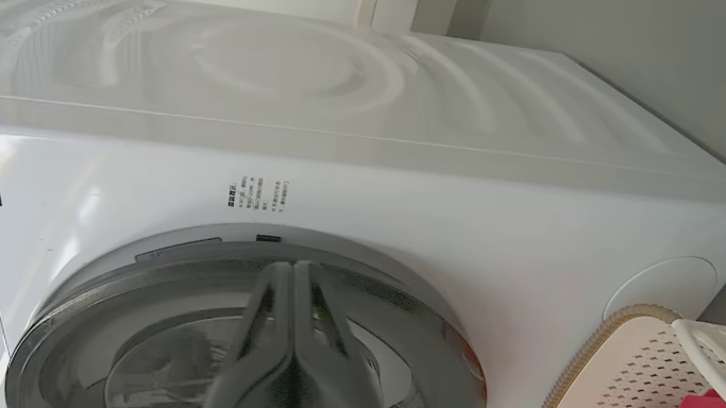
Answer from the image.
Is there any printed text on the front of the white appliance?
Yes, there is a small block of dark printed text on its front.

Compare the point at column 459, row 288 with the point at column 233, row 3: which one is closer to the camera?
The point at column 459, row 288

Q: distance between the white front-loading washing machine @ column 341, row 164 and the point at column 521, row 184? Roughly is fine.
14 cm

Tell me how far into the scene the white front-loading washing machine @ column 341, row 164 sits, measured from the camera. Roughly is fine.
40 cm

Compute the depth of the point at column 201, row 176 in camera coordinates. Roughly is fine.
39 cm

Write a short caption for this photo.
A gripper reaches toward the round door of a white front-loading washing machine, with a perforated basket nearby.

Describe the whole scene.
A white front-loading washing machine fills most of the view, appearing tilted, with its round, dark-rimmed door at the bottom. A dark gripper is in front of the door, and a pale basket with small holes sits in the lower right corner. A plain grey wall is visible behind the machine at the upper right.

